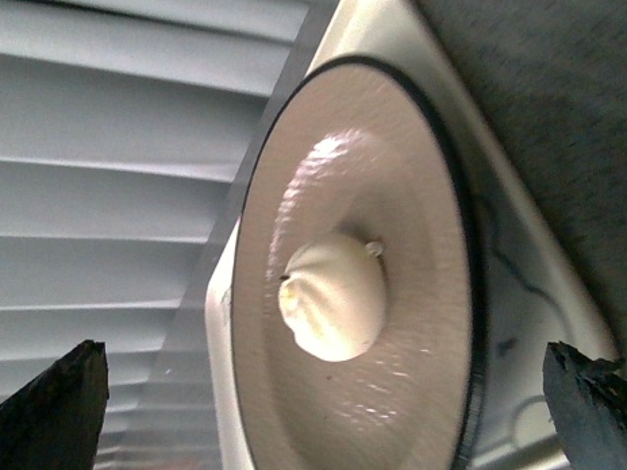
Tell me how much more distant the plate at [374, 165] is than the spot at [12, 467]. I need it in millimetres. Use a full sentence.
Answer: From the viewpoint, the plate at [374, 165] is farther than the spot at [12, 467] by approximately 169 mm.
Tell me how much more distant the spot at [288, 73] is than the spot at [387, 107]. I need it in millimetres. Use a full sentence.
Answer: From the viewpoint, the spot at [288, 73] is farther than the spot at [387, 107] by approximately 213 mm.
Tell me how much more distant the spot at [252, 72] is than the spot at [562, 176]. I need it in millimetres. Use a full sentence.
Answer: From the viewpoint, the spot at [252, 72] is farther than the spot at [562, 176] by approximately 240 mm.
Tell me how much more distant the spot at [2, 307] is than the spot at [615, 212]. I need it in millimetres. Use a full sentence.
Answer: From the viewpoint, the spot at [2, 307] is farther than the spot at [615, 212] by approximately 438 mm.
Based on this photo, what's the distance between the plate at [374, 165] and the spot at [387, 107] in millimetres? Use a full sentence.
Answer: Measured in 3D, the distance from the plate at [374, 165] to the spot at [387, 107] is 35 mm.
